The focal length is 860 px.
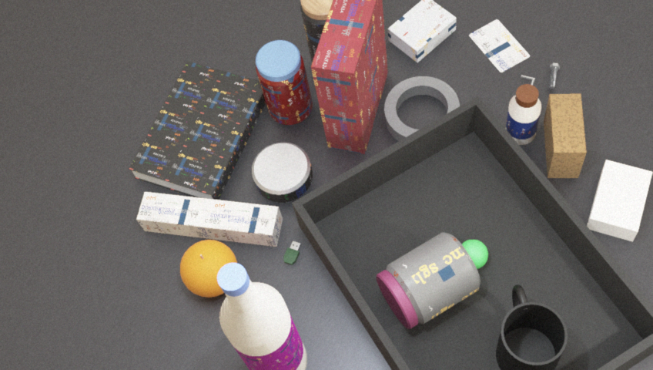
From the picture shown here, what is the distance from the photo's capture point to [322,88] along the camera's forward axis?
112.9 cm

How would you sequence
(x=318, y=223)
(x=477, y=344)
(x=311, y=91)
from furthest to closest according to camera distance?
(x=311, y=91), (x=318, y=223), (x=477, y=344)

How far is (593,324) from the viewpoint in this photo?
1.11 meters

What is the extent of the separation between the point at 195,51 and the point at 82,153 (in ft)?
0.80

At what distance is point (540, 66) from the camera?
1298 mm

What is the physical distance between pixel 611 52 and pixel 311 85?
45.5cm

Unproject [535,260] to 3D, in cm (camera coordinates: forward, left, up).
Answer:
(115.4, -28.0, -10.1)

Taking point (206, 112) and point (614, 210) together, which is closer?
point (614, 210)

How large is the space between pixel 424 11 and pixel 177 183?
18.17 inches

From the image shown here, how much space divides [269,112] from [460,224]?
332 millimetres

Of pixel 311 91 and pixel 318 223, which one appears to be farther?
pixel 311 91

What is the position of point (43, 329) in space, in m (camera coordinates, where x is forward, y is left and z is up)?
(1.188, 0.390, -0.199)

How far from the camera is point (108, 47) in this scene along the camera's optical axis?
1.40 m

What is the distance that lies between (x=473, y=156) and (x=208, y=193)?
38.3 cm

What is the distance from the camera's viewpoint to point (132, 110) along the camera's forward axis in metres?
1.34

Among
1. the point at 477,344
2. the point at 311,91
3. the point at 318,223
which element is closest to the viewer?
the point at 477,344

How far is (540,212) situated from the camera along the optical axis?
1184 mm

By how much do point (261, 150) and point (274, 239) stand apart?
139 mm

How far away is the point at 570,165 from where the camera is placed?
1.18 m

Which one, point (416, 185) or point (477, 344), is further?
point (416, 185)

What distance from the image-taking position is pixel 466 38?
1.34 metres

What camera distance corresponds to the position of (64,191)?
1287 mm

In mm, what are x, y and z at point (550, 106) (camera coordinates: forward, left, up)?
(1183, -307, 107)
